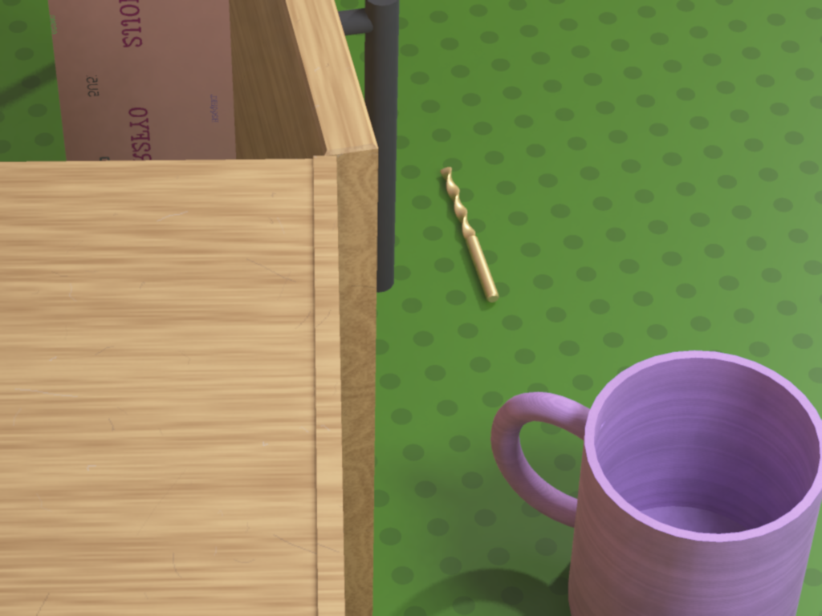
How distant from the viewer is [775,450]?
34.43 inches

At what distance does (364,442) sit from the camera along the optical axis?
2.455 ft

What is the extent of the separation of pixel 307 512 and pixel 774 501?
0.344 m

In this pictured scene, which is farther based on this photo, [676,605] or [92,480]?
[676,605]

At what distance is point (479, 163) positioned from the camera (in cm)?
103.9

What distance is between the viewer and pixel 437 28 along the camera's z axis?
3.583 feet

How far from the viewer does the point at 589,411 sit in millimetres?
857

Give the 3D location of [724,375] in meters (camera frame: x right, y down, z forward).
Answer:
(0.105, 0.023, 0.864)

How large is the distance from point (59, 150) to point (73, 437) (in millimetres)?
460

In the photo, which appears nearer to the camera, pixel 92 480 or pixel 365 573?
pixel 92 480

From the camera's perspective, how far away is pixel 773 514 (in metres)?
0.895

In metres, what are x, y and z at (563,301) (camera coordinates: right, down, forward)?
(0.059, -0.002, 0.990)

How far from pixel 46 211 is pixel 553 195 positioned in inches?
16.28

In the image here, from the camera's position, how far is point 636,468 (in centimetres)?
89.7

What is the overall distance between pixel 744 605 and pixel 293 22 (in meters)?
0.267

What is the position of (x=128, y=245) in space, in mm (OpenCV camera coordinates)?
(-69, -15, 634)

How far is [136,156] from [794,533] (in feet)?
0.984

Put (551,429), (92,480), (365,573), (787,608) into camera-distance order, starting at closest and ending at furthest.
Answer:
(92,480)
(365,573)
(787,608)
(551,429)

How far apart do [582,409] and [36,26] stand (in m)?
0.350

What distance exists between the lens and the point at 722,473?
901 mm

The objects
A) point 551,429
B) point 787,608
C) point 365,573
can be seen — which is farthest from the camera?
point 551,429

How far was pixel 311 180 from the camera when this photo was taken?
2.135 ft
